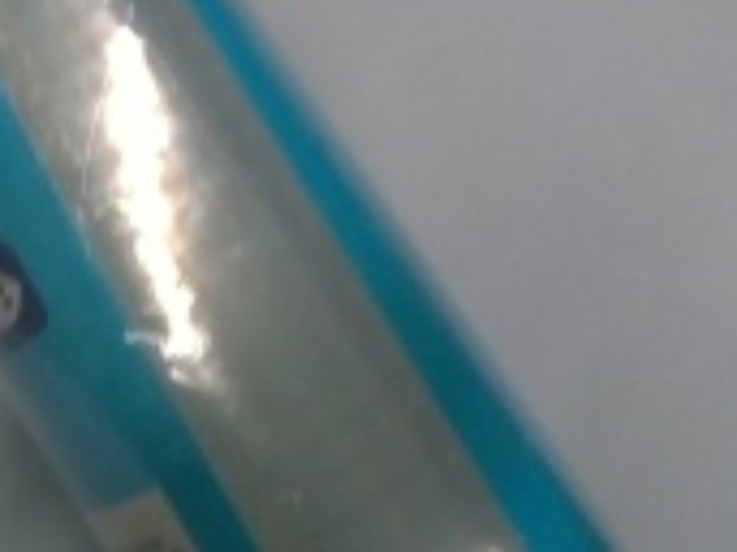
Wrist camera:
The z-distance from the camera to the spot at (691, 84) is 23.1 centimeters.
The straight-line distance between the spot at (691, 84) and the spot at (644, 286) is 5.5 centimeters.
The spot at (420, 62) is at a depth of 19.9 centimeters.
